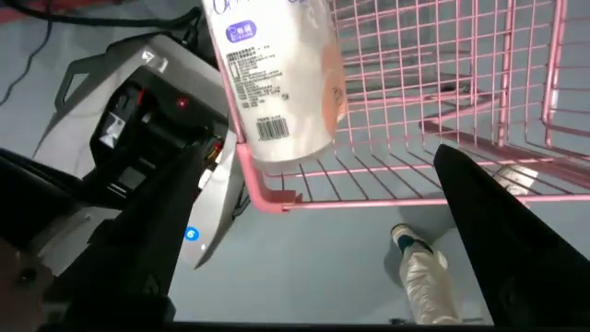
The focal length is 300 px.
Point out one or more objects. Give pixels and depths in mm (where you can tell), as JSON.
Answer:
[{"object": "pink wire cart", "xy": [442, 83]}, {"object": "white wrapped pack", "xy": [277, 74], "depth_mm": 235}]

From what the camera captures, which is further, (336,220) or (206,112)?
(336,220)

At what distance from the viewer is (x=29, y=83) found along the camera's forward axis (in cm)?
108.6

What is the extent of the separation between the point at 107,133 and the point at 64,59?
0.427 metres

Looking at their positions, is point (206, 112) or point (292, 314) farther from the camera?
point (292, 314)

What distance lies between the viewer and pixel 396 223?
1106mm

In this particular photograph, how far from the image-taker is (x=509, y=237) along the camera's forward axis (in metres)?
0.082

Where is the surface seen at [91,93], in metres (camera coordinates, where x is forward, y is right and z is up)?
(0.737, -0.480, 0.176)

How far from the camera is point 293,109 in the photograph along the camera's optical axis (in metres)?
0.244

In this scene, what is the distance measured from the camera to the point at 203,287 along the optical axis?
48.32 inches

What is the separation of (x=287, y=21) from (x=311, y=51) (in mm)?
30

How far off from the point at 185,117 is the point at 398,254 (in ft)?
2.977

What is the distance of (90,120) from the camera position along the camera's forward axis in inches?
30.17

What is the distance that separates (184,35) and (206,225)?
21.43 inches

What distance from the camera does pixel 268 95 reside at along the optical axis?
0.238m

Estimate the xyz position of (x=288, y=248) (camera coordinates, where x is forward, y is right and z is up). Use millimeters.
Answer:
(1154, -9, -312)

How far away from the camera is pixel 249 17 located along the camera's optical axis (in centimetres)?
22.1

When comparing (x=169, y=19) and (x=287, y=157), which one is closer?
(x=287, y=157)
